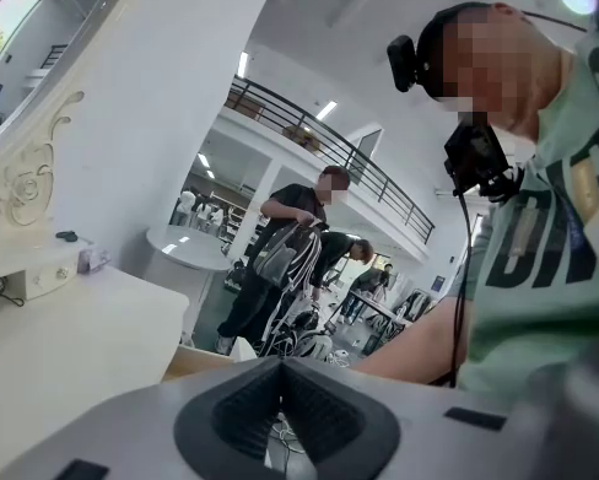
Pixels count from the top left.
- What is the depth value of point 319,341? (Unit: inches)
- 63.0 inches
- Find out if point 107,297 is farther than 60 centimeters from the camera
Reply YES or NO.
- NO
